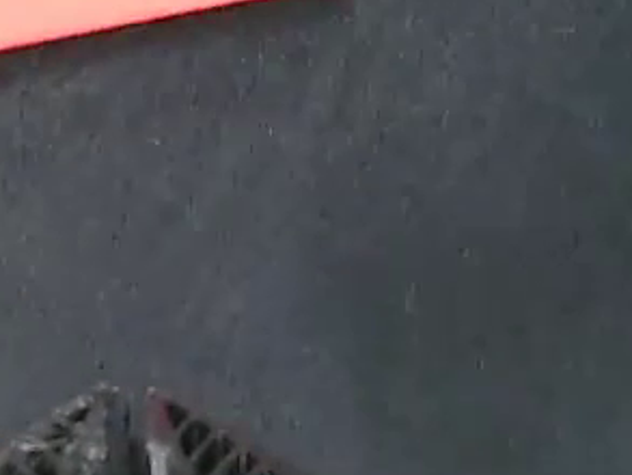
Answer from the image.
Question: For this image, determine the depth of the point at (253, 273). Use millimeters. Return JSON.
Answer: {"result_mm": 206}

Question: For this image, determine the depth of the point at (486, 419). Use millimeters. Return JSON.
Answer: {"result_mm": 228}

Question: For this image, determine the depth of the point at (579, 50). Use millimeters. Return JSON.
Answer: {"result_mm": 217}

